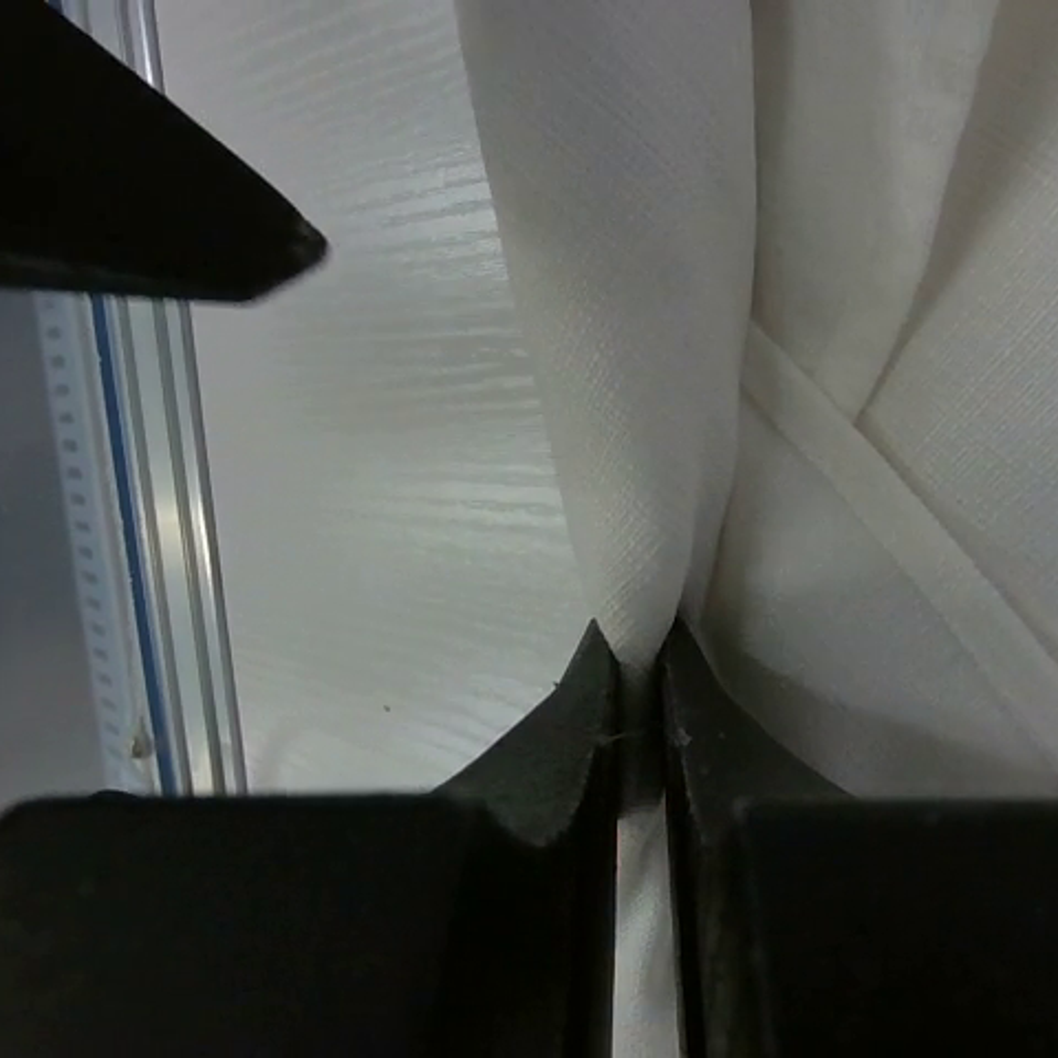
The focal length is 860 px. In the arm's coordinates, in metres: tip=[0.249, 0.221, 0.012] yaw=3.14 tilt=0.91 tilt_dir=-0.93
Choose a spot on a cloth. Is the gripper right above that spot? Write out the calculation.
Cloth: pixel (937, 318)
Spot straight below the gripper: (671, 639)
Offset right in the picture ≈ 0.047 m
Offset up in the picture ≈ 0.054 m
Picture right, in the arm's axes = (cos(yaw), sin(yaw)) = (cos(3.14), sin(3.14)) = (-1.000, 0.002)
Picture up, in the arm's axes = (-sin(yaw), cos(yaw)) = (-0.002, -1.000)
Move = offset right · picture right + offset up · picture up = 0.047 · (-1.000, 0.002) + 0.054 · (-0.002, -1.000) = (-0.047, -0.054) m
Goal = tip + move = (0.249, 0.221) + (-0.047, -0.054) = (0.202, 0.167) m
Length of the move = √((-0.047)² + (-0.054)²) = 0.072 m
Lined up (within 0.02 m)? 0.072 ≥ 0.02, so no
